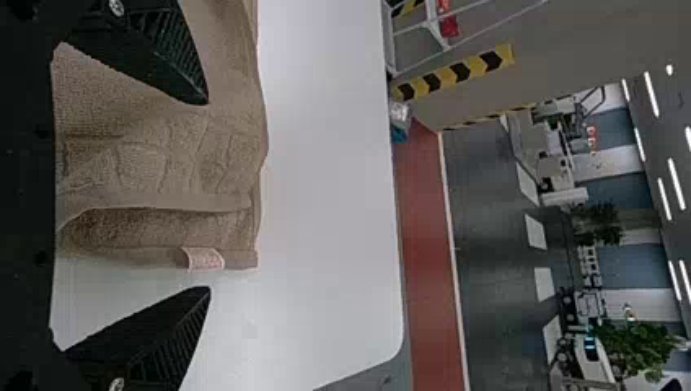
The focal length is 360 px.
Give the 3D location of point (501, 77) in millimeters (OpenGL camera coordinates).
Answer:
(949, 737, -2223)

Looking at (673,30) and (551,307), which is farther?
(551,307)

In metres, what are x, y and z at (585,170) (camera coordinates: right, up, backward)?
(8.709, 0.881, -13.007)

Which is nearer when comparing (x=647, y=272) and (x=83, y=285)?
(x=83, y=285)

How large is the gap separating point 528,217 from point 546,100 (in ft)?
14.485

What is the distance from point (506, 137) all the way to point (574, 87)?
3752 millimetres

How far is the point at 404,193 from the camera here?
247.3 centimetres

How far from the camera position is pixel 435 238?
2.783 meters

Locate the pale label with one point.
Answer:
[202, 259]

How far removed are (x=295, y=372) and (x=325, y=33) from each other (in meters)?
0.402

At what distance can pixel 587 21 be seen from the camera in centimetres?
179.8

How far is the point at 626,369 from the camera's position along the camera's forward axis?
6.654 meters

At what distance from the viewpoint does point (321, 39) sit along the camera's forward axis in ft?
1.495

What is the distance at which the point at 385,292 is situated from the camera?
0.466m

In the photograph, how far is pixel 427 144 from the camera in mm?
2996

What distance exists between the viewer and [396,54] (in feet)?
7.988

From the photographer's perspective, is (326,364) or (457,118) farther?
(457,118)

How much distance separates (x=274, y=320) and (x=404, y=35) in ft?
8.129

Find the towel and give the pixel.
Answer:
[163, 153]
